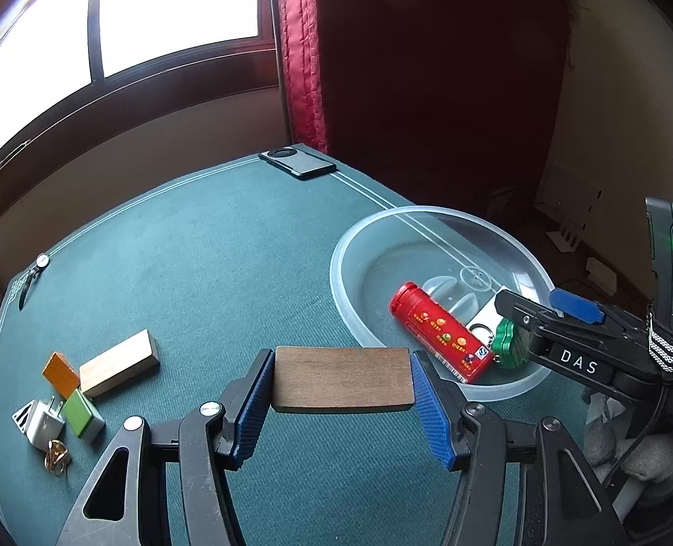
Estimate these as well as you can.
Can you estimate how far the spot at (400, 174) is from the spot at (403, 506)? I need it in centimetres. 66.6
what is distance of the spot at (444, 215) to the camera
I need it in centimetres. 30.7
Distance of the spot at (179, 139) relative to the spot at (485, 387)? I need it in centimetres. 73.0
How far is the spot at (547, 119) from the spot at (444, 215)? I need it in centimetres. 158.6
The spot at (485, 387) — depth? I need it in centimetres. 14.9
